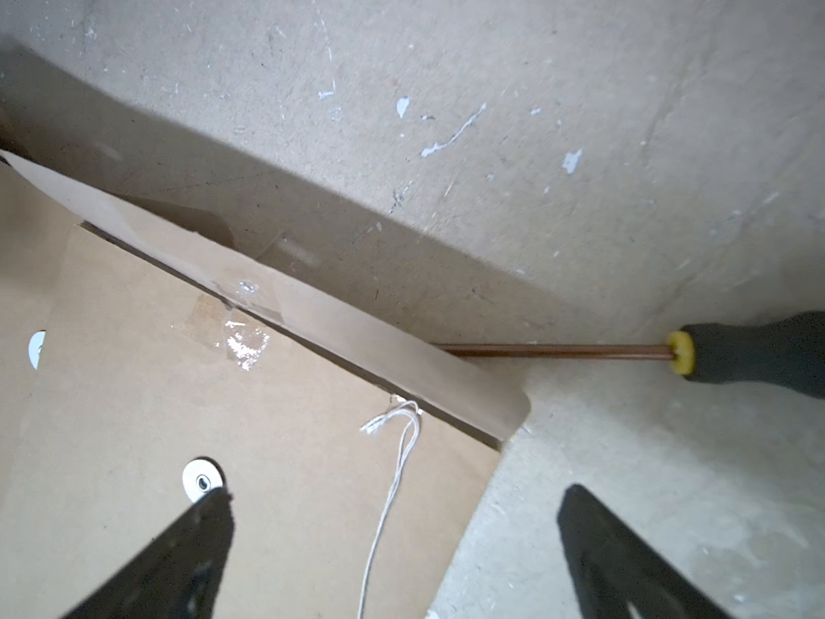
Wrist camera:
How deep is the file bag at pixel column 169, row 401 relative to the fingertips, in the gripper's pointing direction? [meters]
0.081 meters
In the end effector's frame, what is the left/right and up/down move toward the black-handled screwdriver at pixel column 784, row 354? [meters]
right 0.115 meters, up 0.031 meters
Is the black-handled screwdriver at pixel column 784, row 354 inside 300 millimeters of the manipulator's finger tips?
yep
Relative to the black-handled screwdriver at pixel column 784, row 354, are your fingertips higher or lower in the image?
lower
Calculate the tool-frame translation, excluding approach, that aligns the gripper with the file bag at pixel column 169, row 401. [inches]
left 4.7 inches, down 1.4 inches
